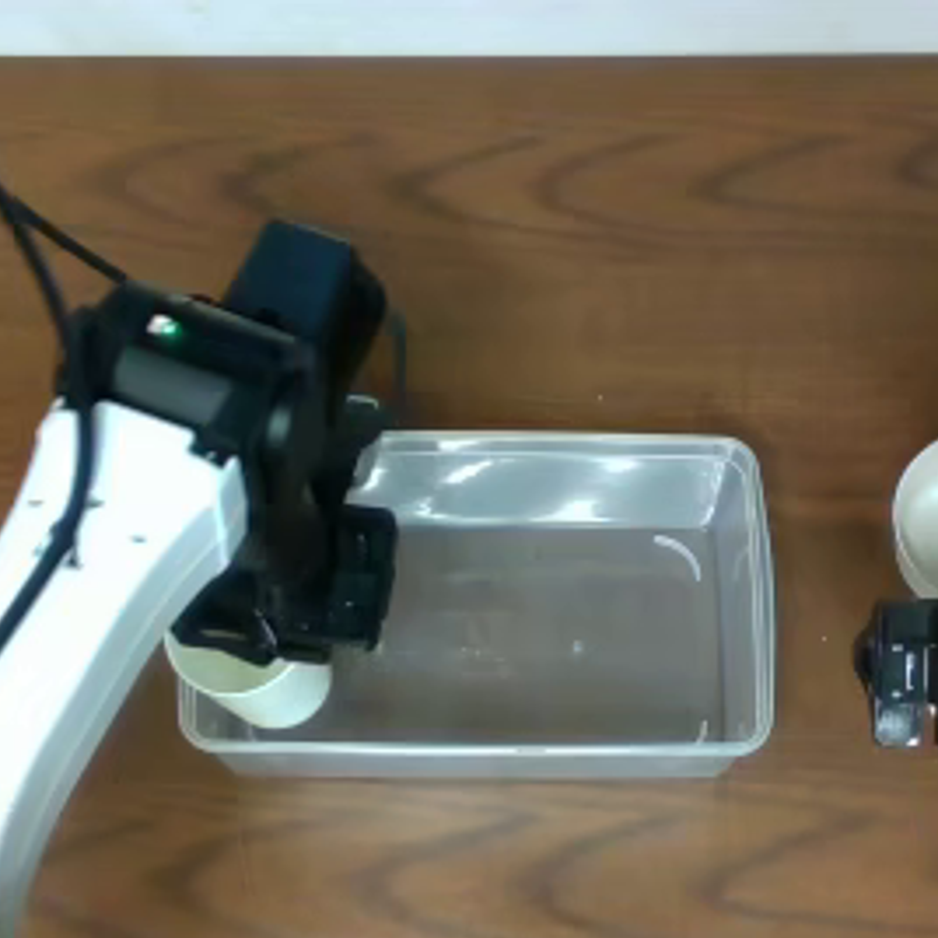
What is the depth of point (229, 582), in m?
0.649
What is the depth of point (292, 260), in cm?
60.8
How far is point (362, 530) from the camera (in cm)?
70.0
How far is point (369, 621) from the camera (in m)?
0.684
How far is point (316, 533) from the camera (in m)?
0.654
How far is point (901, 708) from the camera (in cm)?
71.8
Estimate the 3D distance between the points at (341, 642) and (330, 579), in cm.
2.8
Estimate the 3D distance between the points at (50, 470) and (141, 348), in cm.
5.5
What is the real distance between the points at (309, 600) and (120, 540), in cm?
19.6
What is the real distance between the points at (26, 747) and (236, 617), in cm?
24.4
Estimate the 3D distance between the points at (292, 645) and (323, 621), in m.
0.027
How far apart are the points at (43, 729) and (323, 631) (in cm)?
23.7
